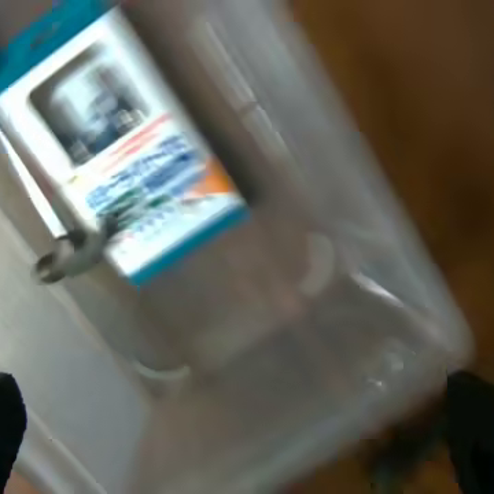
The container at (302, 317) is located 20 cm from the end effector's fingertips.
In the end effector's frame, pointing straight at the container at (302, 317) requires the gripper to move down.
